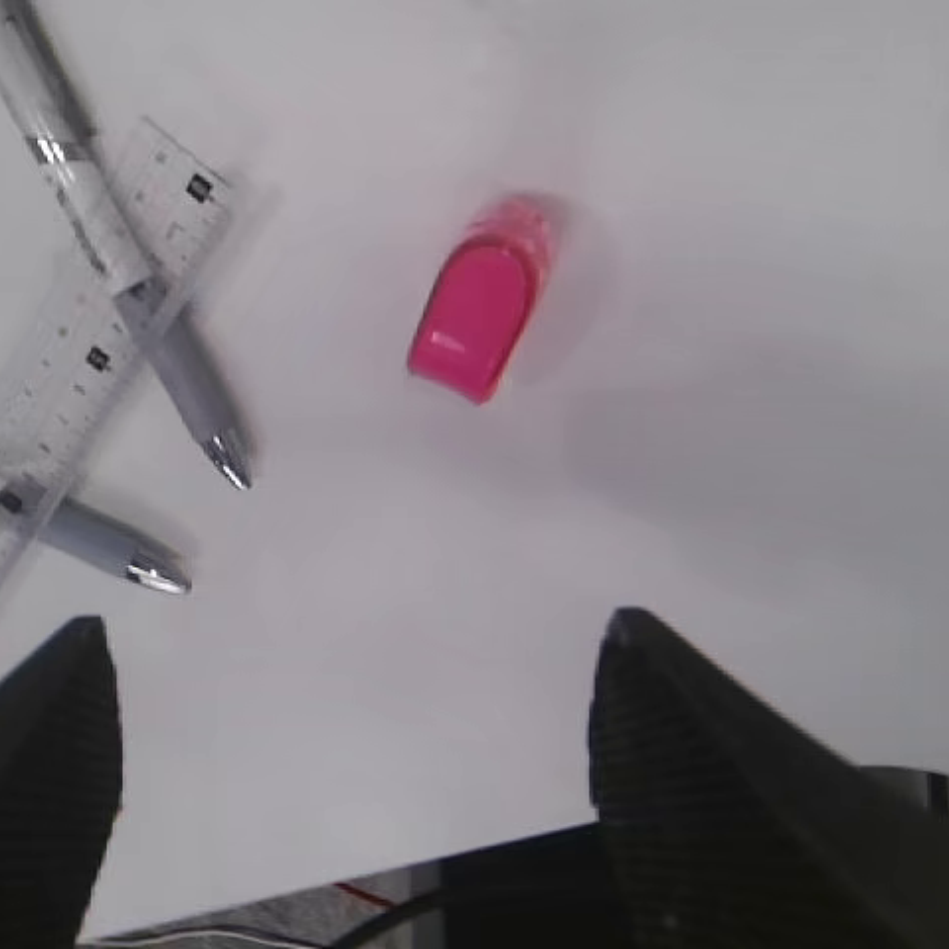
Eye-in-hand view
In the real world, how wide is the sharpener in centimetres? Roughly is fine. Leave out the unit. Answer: 2
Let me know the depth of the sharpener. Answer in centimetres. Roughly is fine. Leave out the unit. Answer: 18
